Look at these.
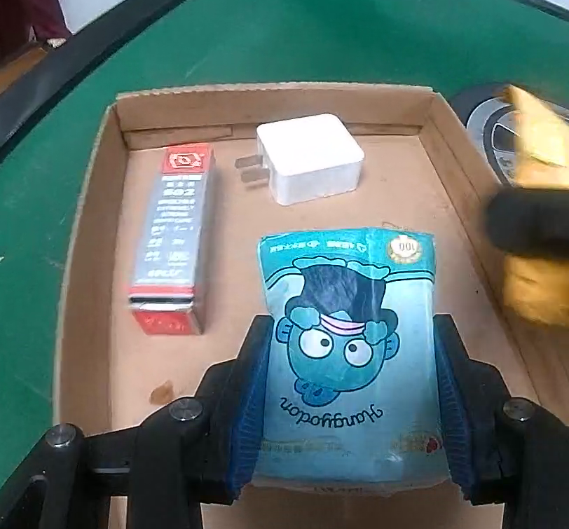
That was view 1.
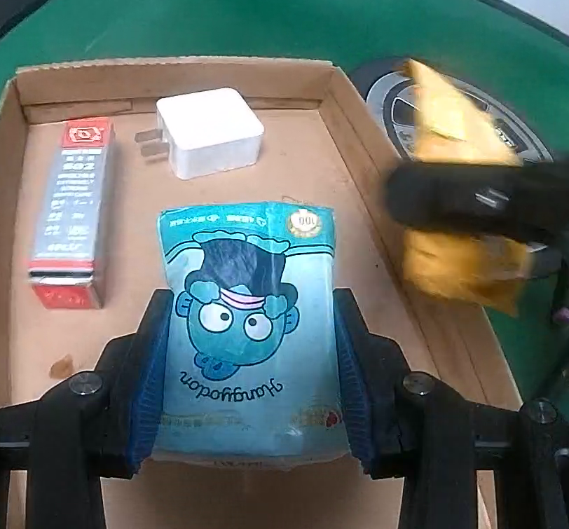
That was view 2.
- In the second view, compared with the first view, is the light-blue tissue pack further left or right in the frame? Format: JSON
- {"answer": "left"}
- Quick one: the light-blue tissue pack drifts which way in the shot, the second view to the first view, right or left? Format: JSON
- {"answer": "right"}
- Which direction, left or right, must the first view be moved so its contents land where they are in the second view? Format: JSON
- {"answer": "left"}
